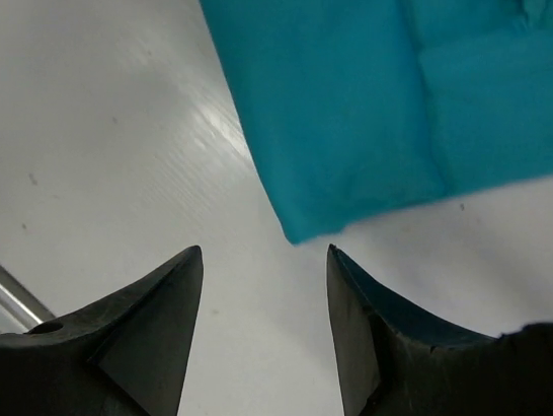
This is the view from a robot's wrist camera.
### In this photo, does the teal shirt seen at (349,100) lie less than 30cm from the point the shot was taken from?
yes

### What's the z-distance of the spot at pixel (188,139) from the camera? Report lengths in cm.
25.7cm

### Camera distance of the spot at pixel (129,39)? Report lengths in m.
0.247m

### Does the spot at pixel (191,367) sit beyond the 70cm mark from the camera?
no

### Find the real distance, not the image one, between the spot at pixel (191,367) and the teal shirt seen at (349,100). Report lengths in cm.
22.9cm

